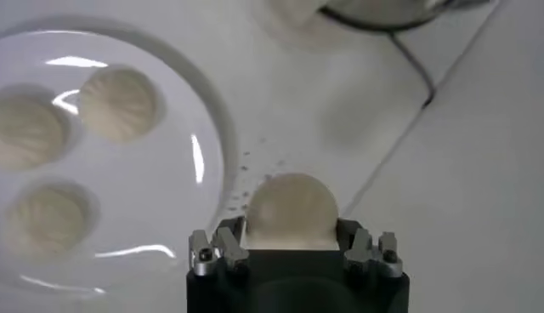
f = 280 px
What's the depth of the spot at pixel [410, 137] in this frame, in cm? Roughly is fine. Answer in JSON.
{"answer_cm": 50}
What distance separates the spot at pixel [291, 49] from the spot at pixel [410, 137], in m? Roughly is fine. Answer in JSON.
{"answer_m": 0.27}
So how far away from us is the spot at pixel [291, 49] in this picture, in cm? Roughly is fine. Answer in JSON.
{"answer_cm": 40}
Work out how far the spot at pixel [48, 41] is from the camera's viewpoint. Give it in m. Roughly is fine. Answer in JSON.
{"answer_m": 0.30}
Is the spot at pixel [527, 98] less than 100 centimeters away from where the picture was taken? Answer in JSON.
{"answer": true}
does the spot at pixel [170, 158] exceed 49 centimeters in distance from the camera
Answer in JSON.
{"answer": false}
